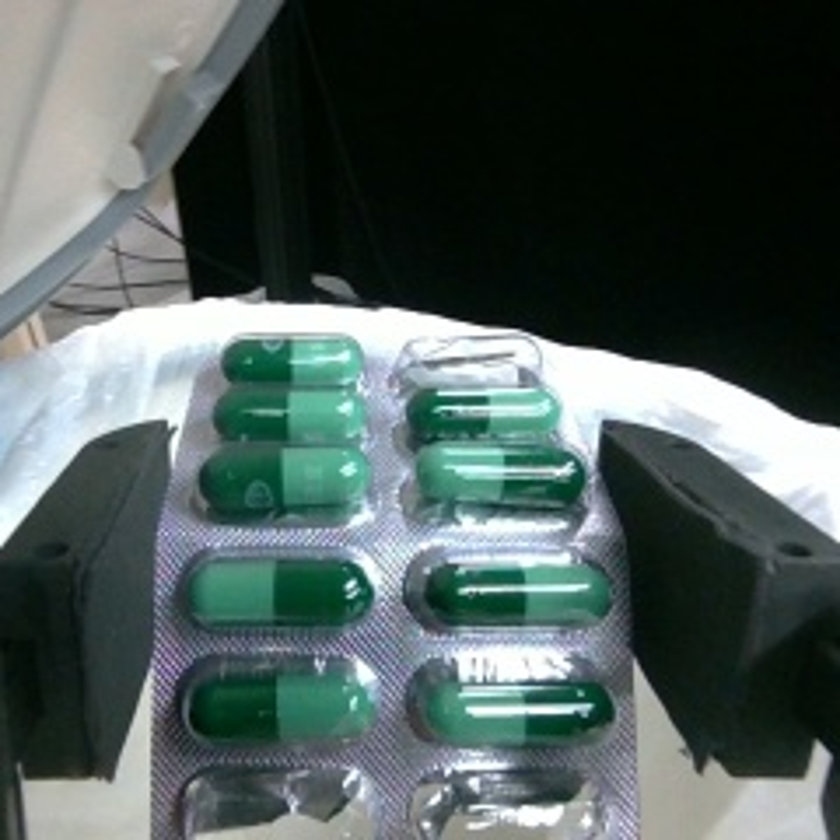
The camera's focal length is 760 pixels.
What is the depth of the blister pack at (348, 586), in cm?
8.7
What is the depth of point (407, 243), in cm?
120.9
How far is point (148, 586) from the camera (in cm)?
8.4
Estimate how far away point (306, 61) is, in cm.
119.7
